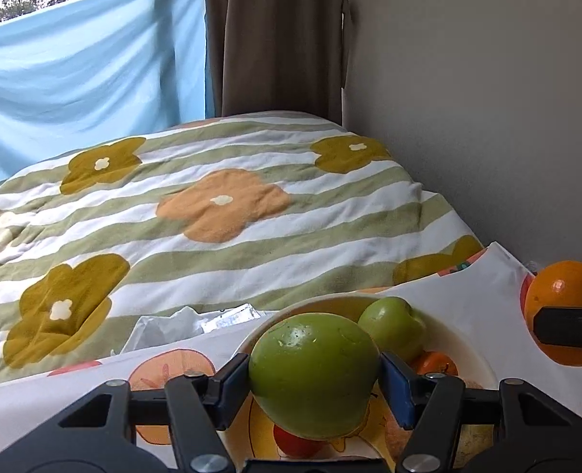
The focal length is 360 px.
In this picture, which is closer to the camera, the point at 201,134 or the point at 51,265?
the point at 51,265

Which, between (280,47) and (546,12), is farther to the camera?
(280,47)

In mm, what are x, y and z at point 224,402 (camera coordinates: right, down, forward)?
(-22, 52, 103)

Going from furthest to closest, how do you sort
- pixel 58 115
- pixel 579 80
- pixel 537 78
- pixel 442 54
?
pixel 58 115, pixel 442 54, pixel 537 78, pixel 579 80

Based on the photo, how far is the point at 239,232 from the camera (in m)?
0.714

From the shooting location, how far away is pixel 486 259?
0.350 meters

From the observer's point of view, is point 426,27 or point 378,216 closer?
point 378,216

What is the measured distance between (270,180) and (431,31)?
0.633m

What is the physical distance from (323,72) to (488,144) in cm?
76.0

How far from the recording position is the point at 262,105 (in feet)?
4.446

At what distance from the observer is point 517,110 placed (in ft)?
2.242

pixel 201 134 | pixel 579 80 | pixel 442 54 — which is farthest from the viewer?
pixel 201 134

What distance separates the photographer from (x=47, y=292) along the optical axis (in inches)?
22.86

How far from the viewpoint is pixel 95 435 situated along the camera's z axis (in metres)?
0.062

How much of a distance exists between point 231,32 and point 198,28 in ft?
0.691

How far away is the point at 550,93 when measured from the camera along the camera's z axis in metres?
0.580

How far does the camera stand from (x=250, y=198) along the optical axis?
804 millimetres

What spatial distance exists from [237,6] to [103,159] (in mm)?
684

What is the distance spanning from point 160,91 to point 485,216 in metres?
1.264

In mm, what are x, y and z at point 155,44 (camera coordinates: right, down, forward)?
(-538, -766, 1198)

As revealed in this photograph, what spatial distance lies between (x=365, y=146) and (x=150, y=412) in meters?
0.979

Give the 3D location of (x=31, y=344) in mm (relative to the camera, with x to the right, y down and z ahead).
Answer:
(-468, 172, 496)

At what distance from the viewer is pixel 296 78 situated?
1.339m
